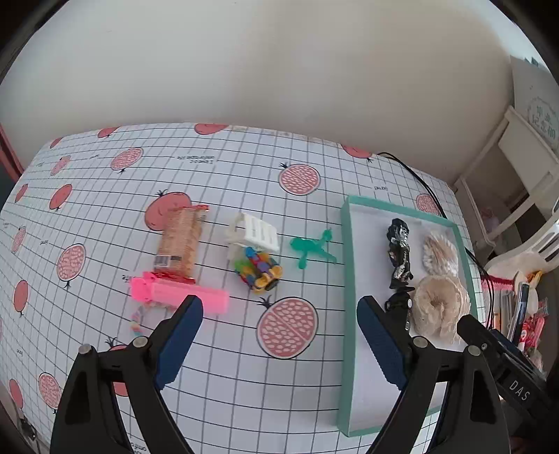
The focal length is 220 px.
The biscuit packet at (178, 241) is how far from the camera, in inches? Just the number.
8.5
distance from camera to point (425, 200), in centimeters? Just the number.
34.1
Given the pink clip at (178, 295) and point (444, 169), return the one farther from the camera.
point (444, 169)
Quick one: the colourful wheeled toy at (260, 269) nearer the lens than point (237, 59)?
yes
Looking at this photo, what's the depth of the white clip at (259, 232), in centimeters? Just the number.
21.4
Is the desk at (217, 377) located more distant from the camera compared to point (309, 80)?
no
